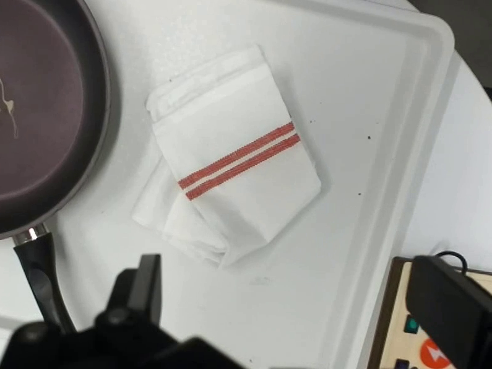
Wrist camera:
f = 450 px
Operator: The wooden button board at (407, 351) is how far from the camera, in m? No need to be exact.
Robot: about 0.52 meters
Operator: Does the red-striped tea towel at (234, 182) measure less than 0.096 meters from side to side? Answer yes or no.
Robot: no
